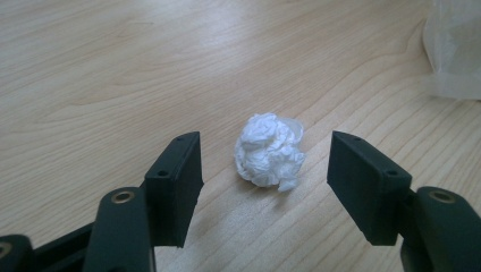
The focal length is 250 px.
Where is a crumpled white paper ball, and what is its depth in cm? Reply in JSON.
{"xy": [269, 150], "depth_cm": 12.1}
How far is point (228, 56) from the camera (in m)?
0.193
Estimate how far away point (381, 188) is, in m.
0.069
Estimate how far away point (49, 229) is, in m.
0.123
